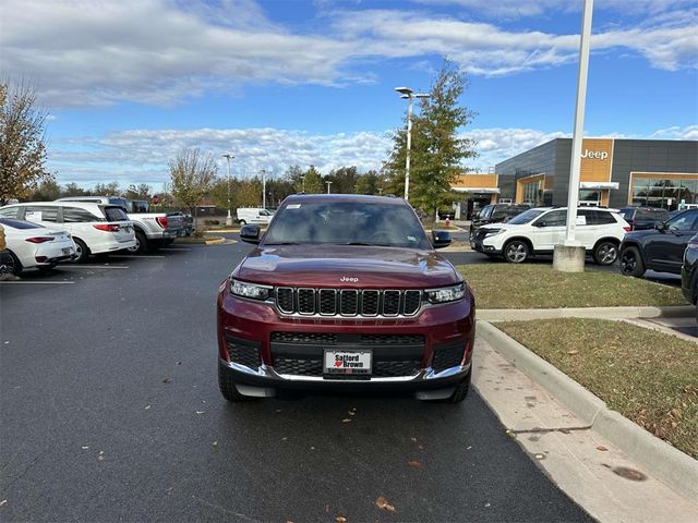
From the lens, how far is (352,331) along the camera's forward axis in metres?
3.40

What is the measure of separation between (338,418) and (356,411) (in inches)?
8.0

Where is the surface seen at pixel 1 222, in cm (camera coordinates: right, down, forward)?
(-790, -88, 1176)

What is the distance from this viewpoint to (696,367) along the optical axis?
14.9 feet

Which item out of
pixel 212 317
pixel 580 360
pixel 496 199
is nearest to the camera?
pixel 580 360

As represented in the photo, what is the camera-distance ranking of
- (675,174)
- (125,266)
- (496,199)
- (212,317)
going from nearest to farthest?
1. (212,317)
2. (125,266)
3. (675,174)
4. (496,199)

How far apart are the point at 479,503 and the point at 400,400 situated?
156 centimetres

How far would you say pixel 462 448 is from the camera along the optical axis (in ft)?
11.7

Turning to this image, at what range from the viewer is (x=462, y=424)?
3941 mm

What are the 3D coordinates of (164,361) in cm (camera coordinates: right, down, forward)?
(-192, 104, 538)

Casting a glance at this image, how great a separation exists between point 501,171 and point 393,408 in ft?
255

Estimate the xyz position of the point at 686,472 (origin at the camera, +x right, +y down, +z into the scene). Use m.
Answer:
(1.96, 1.22, 3.00)

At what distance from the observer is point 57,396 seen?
438cm

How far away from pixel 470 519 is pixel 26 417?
3311 mm

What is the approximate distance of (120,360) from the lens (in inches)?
213

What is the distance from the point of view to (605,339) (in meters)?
5.58

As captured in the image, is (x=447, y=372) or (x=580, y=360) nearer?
(x=447, y=372)

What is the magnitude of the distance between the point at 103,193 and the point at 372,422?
5976 cm

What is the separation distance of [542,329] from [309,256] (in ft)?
11.3

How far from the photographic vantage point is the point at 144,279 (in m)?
11.7

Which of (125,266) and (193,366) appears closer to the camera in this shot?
(193,366)

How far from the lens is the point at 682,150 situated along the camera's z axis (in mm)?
53656

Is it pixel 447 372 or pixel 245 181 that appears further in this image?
pixel 245 181
